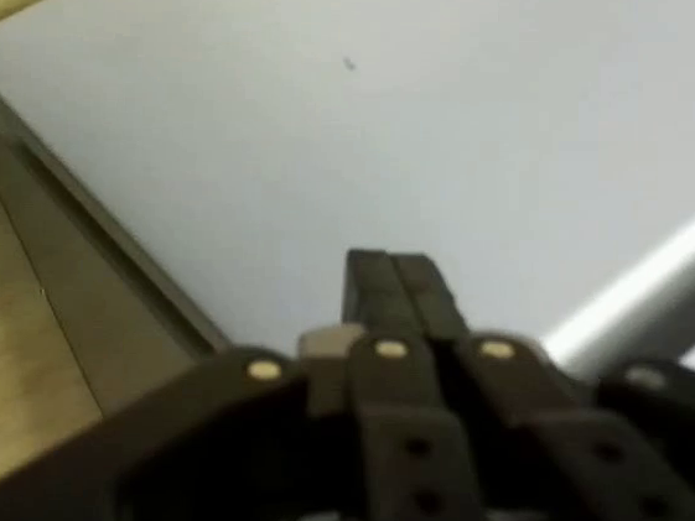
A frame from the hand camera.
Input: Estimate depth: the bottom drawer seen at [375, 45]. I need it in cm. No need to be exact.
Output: 34
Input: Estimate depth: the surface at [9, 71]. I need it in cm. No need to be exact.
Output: 35
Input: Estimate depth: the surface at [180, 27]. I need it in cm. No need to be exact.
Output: 36
